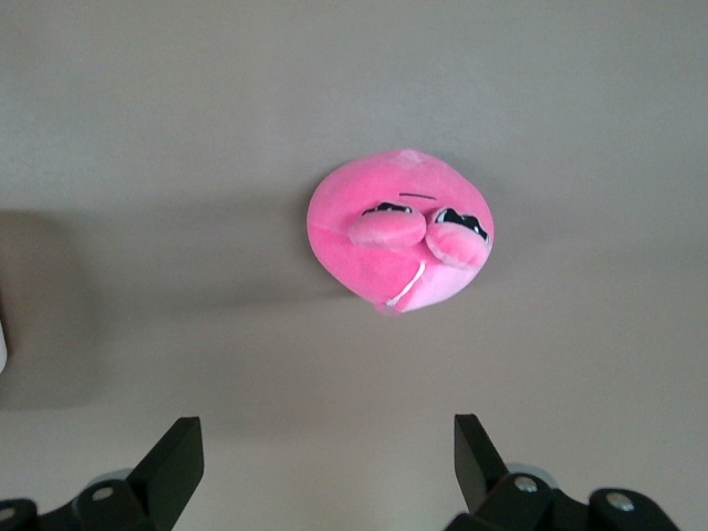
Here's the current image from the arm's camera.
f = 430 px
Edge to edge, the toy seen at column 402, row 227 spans 167 mm.
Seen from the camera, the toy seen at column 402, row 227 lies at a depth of 322 mm.
